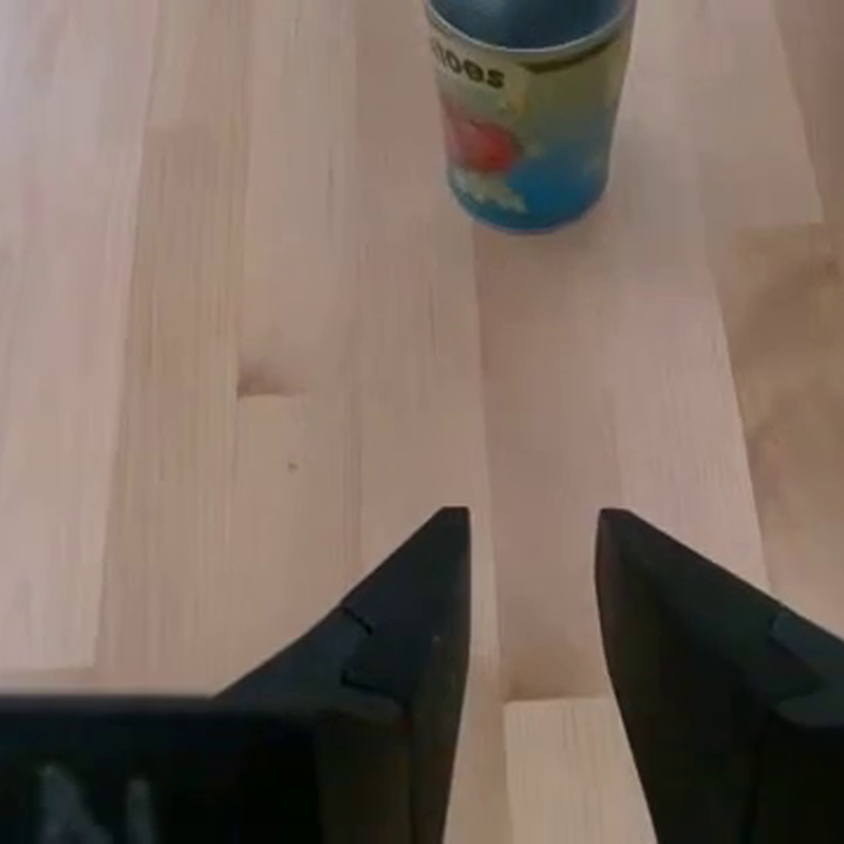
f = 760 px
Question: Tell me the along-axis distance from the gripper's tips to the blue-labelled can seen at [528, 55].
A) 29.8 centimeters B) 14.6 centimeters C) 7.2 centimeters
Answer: B

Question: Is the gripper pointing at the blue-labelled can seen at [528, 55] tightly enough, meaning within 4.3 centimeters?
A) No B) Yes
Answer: A

